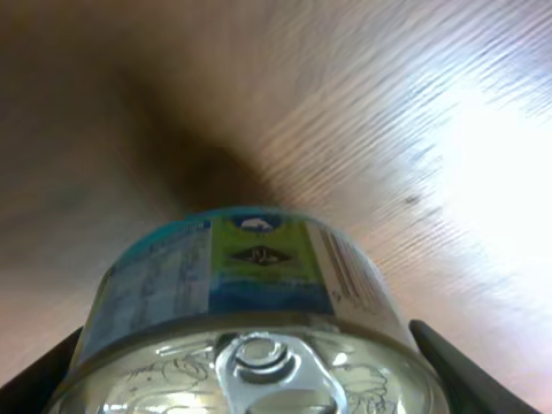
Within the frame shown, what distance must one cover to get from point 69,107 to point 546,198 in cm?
14.5

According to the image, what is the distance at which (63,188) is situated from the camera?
0.102m

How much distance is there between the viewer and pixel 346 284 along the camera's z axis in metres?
0.065

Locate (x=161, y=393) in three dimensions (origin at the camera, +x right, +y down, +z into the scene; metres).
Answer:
(-0.020, 0.032, 0.063)

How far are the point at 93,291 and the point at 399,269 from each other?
0.106 m

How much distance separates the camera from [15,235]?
0.356 feet

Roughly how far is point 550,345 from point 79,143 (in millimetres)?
203

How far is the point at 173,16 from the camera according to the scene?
83mm

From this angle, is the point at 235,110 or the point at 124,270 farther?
the point at 235,110

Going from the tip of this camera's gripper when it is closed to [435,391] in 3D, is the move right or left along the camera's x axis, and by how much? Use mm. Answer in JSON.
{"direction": "right", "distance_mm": 35}

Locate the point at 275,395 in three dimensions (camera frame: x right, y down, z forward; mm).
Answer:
(0, 33, 65)

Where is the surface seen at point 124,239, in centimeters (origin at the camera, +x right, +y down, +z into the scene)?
(-4.7, 1.0, 11.4)

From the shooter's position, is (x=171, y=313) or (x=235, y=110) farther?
(x=235, y=110)

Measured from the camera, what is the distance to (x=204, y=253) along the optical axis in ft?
0.211

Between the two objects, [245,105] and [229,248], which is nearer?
[229,248]

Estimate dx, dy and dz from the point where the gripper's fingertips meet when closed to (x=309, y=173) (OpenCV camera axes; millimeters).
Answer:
(15, -44, 14)

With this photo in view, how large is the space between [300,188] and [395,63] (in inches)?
1.62

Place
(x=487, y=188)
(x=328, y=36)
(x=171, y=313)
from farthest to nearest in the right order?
(x=487, y=188) > (x=328, y=36) > (x=171, y=313)

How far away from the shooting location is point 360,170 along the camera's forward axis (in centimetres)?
11.0

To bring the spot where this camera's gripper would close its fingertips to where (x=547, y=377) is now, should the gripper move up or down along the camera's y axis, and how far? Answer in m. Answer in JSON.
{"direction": "down", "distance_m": 0.047}

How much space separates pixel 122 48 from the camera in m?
0.085

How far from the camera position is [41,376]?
6.5 centimetres

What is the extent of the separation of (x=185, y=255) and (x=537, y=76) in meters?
0.102

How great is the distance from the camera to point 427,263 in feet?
0.439

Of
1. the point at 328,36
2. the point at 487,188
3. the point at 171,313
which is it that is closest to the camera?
the point at 171,313

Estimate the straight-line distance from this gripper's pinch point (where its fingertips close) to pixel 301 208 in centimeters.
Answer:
4.2

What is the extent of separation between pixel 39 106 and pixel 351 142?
0.268ft
